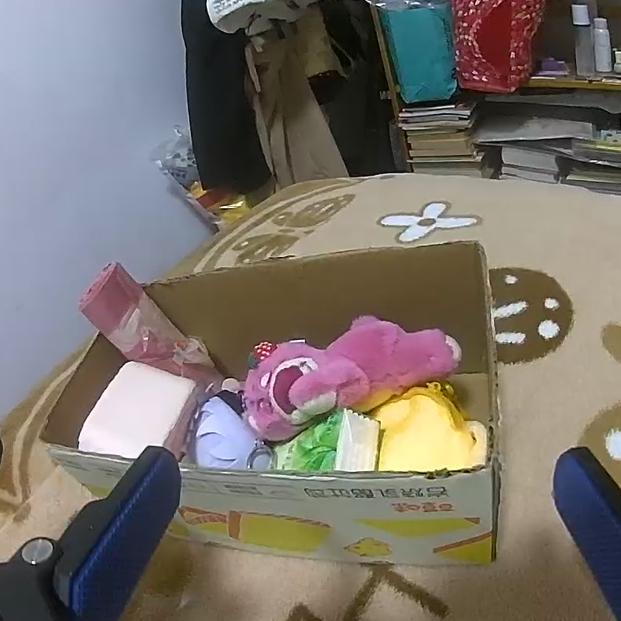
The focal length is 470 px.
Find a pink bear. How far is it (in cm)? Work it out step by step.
Pixel: (375, 361)
Opposite edges: (245, 405), (445, 334)
Size in the image = sqrt((445 - 245)^2 + (405 - 334)^2) = 212 px
Actual size: about 11.4 cm
Distance from the camera = focal length * actual size / size in the image = 470 * 11.4 / 212 = 25.3 cm
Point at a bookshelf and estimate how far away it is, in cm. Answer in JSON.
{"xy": [540, 83], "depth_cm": 94.9}
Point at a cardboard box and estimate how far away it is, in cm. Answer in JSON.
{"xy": [421, 519], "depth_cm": 18.6}
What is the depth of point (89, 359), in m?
0.26
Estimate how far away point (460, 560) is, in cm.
22.1
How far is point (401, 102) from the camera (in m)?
1.13
